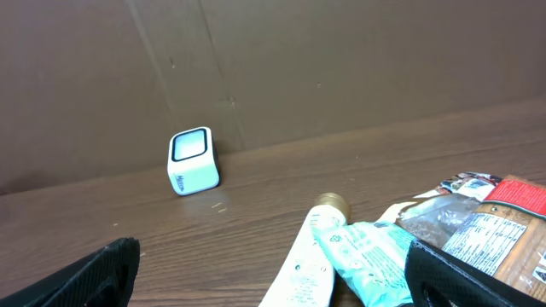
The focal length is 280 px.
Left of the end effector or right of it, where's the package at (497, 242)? right
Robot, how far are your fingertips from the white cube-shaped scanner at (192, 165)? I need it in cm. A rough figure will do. 45 cm
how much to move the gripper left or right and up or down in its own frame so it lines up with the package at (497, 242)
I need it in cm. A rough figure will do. 19 cm right / 9 cm down
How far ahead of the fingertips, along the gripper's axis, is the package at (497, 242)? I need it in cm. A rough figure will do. 11 cm
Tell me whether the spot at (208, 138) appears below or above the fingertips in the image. above
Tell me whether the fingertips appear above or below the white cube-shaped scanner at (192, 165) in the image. below
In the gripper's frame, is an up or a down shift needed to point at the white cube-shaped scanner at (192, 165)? down
